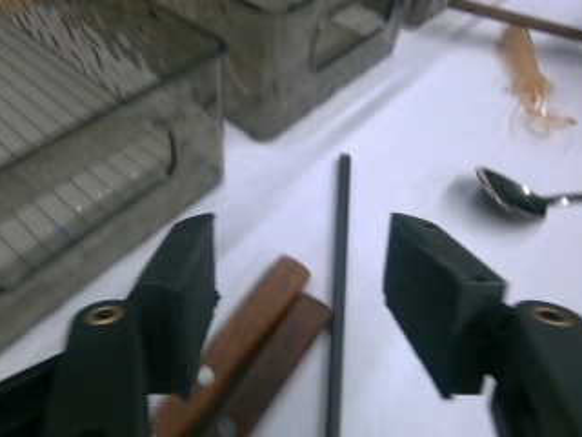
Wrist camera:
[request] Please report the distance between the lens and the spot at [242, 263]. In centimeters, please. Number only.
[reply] 18.5
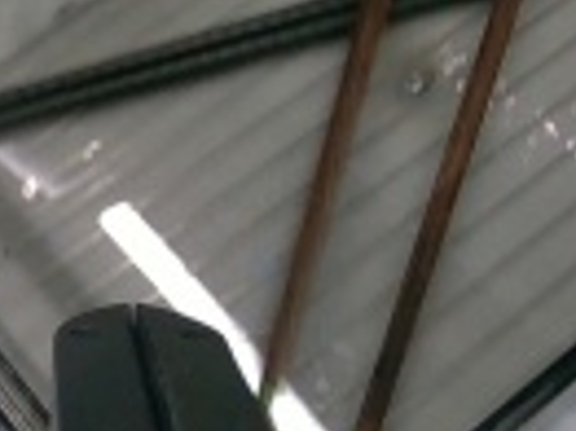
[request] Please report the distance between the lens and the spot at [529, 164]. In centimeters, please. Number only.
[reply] 23.5
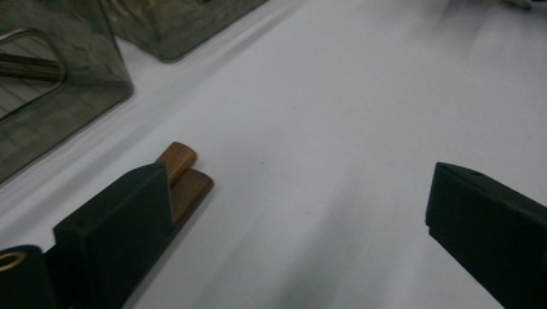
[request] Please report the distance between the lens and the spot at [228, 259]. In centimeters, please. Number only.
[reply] 13.3
